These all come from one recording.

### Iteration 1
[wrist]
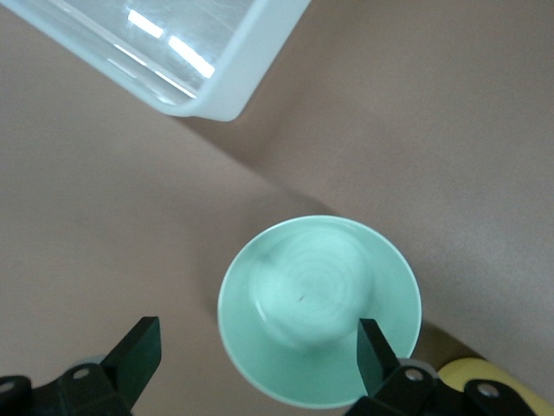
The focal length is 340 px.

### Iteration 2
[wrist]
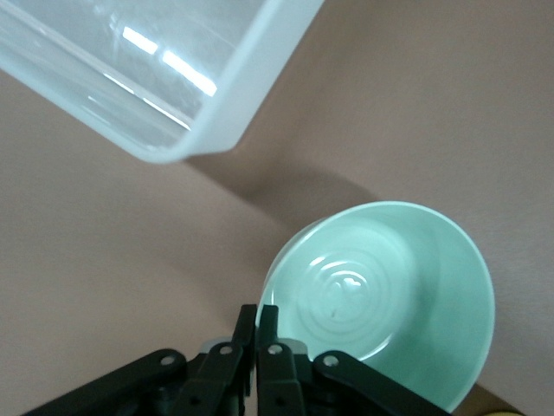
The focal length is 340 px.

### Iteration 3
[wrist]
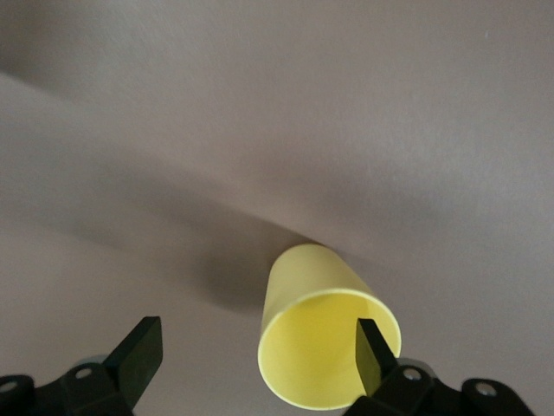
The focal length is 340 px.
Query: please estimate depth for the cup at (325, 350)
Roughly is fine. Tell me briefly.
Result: 22 centimetres.
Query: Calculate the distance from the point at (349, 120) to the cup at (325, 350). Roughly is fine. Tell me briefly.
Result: I'd say 15 centimetres.
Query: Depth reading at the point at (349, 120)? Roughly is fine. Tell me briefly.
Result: Estimated at 22 centimetres.
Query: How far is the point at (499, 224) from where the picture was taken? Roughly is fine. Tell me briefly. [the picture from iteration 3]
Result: Looks like 25 centimetres.
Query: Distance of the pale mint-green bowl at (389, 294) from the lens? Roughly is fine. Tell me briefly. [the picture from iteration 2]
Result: Estimated at 20 centimetres.
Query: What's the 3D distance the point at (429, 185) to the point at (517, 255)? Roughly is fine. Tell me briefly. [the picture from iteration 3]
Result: About 10 centimetres, straight-line.
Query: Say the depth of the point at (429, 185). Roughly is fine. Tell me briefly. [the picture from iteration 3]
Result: It's roughly 24 centimetres from the lens.
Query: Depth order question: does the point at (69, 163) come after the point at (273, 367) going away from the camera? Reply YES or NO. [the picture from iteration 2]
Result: YES
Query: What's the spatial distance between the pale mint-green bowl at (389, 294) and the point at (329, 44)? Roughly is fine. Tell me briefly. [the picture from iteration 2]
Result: My estimate is 15 centimetres.
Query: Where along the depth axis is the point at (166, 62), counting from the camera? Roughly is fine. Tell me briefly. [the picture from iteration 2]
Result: 20 centimetres.
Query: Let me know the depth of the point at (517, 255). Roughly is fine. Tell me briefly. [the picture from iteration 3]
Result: Approximately 26 centimetres.
